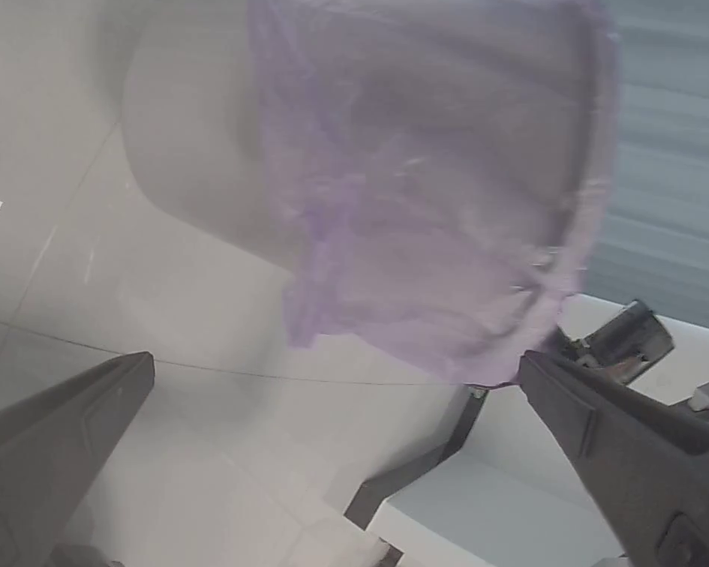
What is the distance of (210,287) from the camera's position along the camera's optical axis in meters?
0.510

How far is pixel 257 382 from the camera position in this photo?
655 mm

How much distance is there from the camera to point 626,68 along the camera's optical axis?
1.892 ft

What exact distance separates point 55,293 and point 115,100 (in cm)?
21.5

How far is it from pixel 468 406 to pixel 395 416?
1.102 metres

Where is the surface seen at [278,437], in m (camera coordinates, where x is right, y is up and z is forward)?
(-0.144, -0.310, 0.771)

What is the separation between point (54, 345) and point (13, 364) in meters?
0.051

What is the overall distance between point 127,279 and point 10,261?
133 mm

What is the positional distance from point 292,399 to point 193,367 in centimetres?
26.3

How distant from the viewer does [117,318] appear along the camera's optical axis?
419mm

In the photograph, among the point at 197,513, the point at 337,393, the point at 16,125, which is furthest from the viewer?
the point at 337,393

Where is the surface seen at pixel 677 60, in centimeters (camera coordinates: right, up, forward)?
(59.1, 34.9, 49.9)

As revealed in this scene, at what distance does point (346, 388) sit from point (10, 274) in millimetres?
738

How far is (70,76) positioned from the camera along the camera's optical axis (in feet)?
0.908

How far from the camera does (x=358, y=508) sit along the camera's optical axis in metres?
1.300

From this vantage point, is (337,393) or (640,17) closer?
(640,17)

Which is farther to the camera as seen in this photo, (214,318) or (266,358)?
(266,358)

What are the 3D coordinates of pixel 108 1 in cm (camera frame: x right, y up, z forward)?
(-24.3, 26.0, 26.5)

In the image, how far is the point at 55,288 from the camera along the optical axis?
13.74 inches

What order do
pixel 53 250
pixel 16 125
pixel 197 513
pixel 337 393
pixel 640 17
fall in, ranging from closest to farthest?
pixel 16 125
pixel 53 250
pixel 640 17
pixel 197 513
pixel 337 393

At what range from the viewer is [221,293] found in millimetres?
529

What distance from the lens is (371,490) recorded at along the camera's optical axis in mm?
1305
